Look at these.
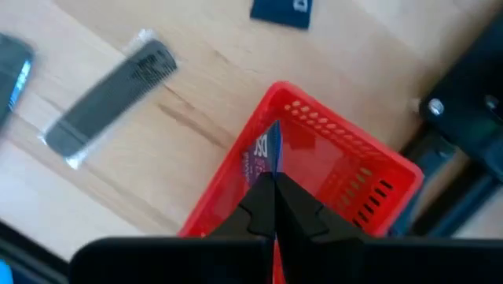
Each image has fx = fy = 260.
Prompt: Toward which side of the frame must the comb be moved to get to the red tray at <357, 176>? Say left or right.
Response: right

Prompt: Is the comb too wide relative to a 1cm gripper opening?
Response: yes

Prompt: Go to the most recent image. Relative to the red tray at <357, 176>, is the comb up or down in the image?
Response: up

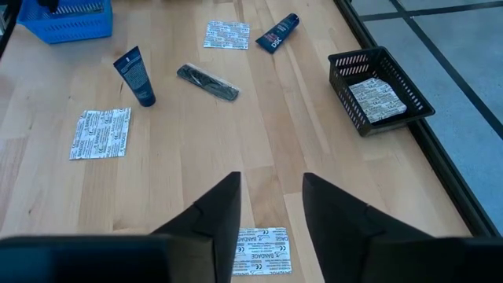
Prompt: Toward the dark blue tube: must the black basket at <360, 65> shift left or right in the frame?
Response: left

